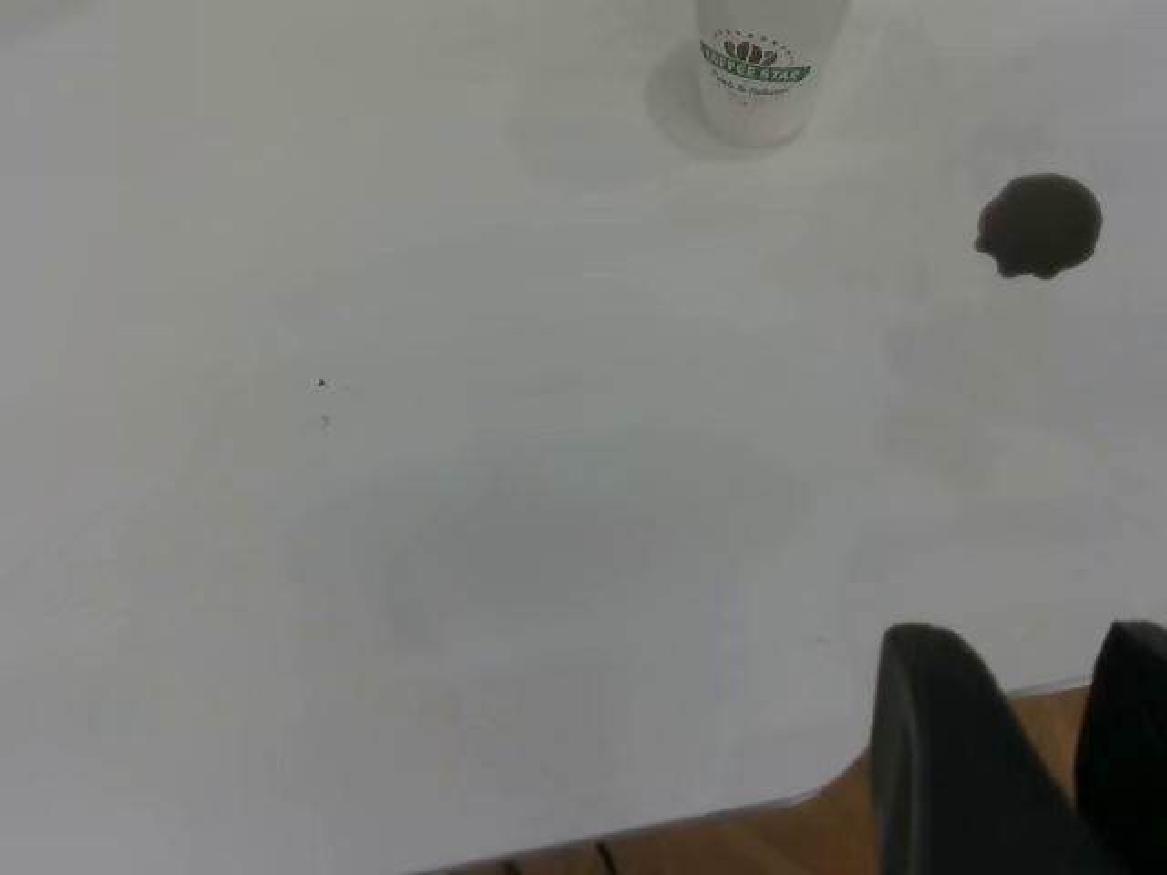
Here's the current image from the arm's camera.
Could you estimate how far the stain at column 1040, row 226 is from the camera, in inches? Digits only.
22.5
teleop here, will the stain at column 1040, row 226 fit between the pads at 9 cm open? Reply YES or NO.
YES.
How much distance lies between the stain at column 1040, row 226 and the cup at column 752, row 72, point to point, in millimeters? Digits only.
167
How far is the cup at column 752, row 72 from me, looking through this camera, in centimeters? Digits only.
54.6
